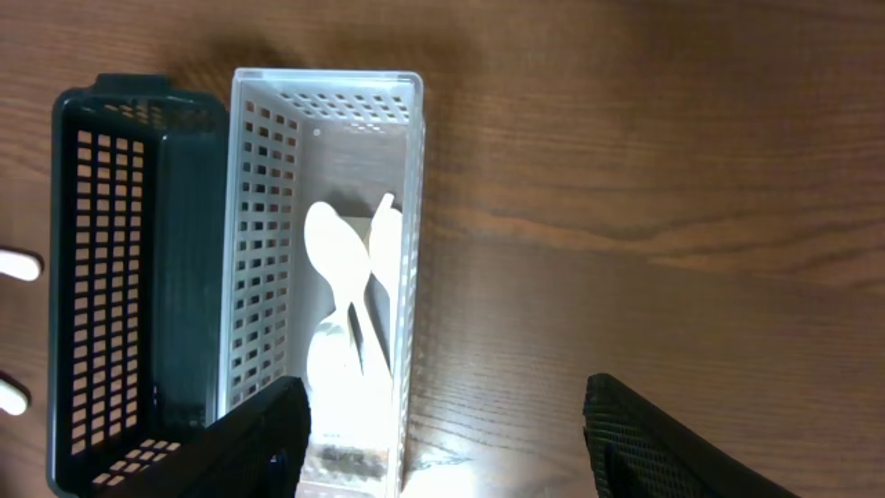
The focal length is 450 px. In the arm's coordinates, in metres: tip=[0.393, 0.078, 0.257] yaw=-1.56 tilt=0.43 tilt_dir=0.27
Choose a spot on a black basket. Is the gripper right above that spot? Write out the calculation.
Black basket: pixel (140, 132)
Spot straight below the gripper: (479, 285)
Offset right in the image ~ -0.270 m
Offset up in the image ~ 0.123 m
Image right, in the arm's axes = (cos(yaw), sin(yaw)) = (cos(-1.56), sin(-1.56)) = (0.011, -1.000)
Image up, in the arm's axes = (-sin(yaw), cos(yaw)) = (1.000, 0.011)
Move = offset right * image right + offset up * image up = -0.270 * (0.011, -1.000) + 0.123 * (1.000, 0.011) = (0.120, 0.271) m
Goal = tip + move = (0.393, 0.078) + (0.120, 0.271) = (0.513, 0.349) m
Distance to move = sqrt(0.120**2 + 0.271**2) = 0.296 m
Lined up (within 0.02 m)? 0.296 >= 0.02, so no
